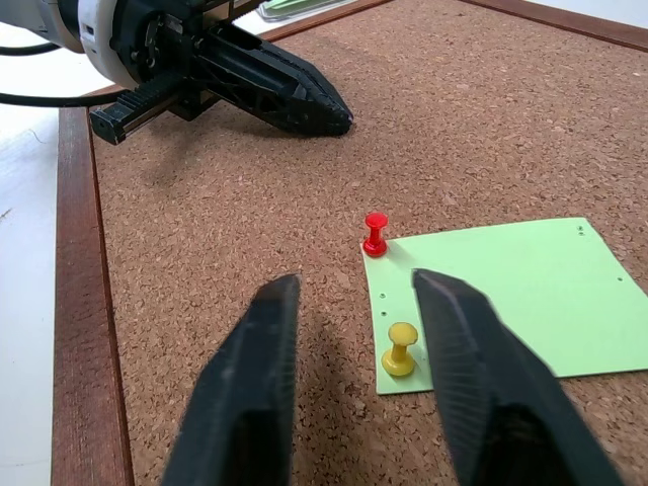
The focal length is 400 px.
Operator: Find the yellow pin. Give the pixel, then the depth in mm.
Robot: 400,348, 95 millimetres
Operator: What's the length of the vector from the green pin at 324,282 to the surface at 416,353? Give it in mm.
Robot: can't see any green pin
